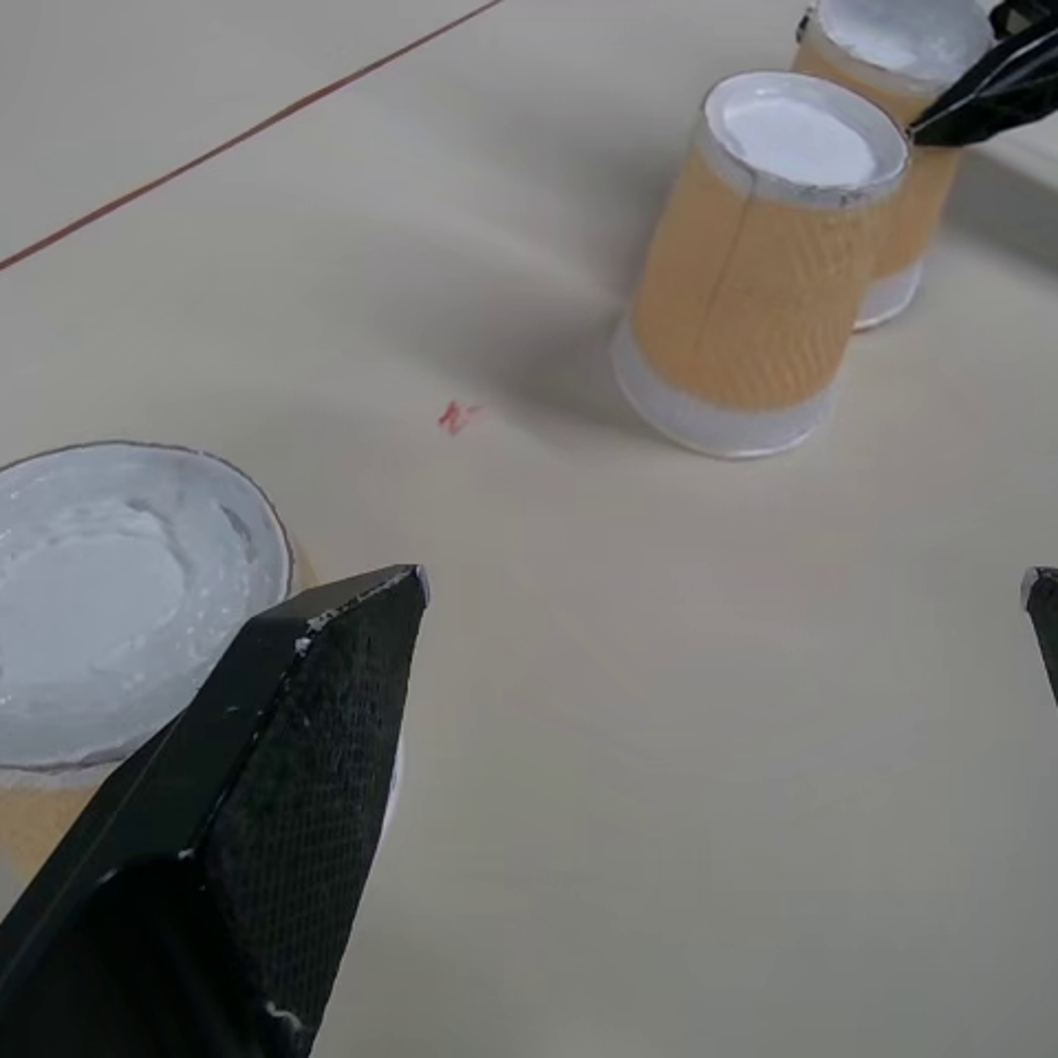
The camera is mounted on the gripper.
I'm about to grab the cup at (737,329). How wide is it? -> 5.9 centimetres
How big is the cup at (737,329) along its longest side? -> 10.6 centimetres
